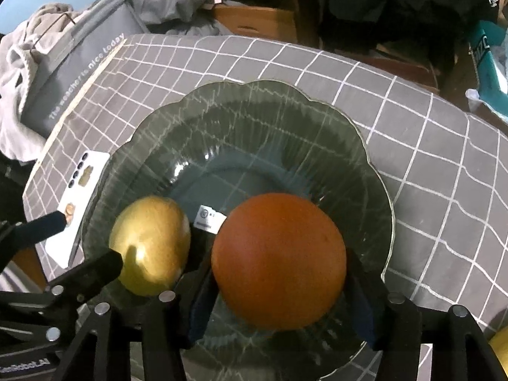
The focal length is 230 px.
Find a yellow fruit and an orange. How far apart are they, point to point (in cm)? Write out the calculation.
Yellow fruit: at (150, 244), depth ≈ 13.0 cm
Orange: at (279, 259), depth ≈ 7.5 cm
Offset in the image plane ≈ 8.3 cm
Depth offset = 13.0 − 7.5 = 5.5 cm
Distance = √(offset in the image plane² + depth offset²) = √(8.3² + 5.5²) = 10.0 cm
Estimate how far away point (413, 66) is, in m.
0.472
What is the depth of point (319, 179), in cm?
16.7
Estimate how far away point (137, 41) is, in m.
0.297
